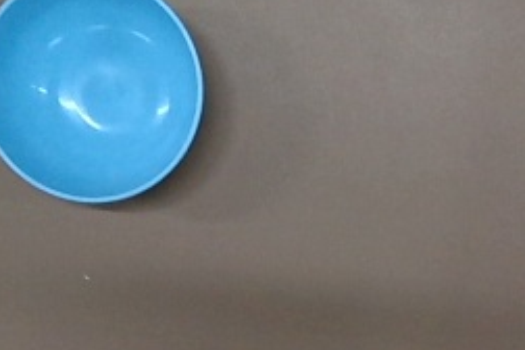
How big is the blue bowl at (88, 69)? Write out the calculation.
Actual size ≈ 13.4 cm
Opposite edges: (5, 3), (171, 169)
Size in pixels = √((171 − 5)² + (169 − 3)²) = 235 px
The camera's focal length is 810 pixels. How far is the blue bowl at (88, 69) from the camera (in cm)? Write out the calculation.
Distance from the camera = focal length × actual size ÷ size in pixels = 810 × 13.4 ÷ 235 = 46.2 cm
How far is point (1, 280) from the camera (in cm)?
54.2
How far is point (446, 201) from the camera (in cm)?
53.5
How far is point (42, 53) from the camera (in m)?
0.49
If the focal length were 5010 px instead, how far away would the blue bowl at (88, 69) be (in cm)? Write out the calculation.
Distance from the camera = focal length × actual size ÷ size in pixels = 5010 × 13.4 ÷ 235 = 285.7 cm
